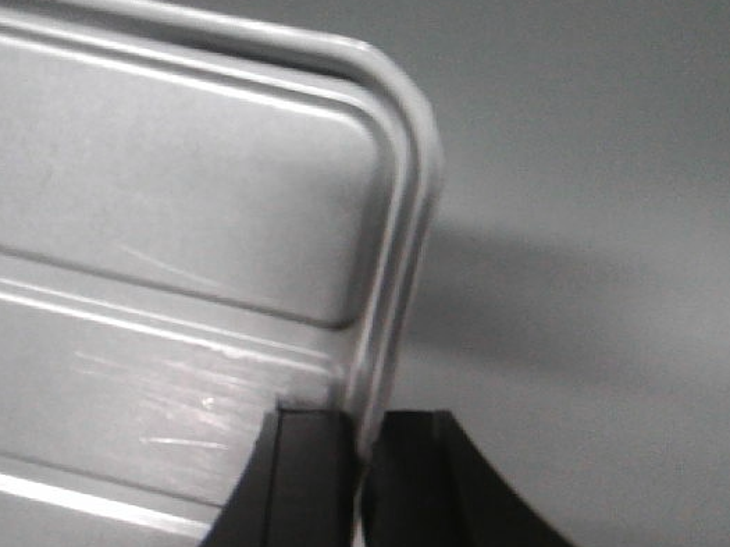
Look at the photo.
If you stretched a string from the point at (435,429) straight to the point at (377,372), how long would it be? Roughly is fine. About 15 millimetres
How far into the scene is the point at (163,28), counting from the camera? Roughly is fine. About 112 millimetres
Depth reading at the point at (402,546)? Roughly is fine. About 81 millimetres
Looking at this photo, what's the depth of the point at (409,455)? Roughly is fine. About 98 millimetres
